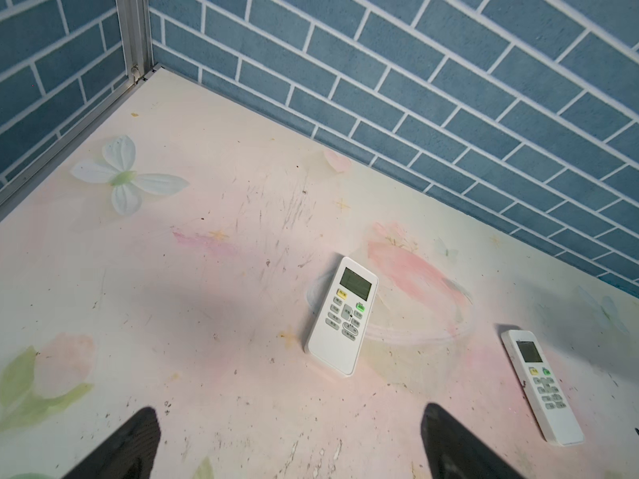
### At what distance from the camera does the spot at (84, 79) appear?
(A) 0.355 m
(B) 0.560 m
A

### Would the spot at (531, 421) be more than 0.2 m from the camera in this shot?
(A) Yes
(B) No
A

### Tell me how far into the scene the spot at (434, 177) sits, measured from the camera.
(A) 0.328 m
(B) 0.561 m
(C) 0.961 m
B

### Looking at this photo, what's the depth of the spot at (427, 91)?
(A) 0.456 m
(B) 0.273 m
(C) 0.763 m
A

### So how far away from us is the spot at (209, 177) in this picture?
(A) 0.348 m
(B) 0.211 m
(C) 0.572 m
A

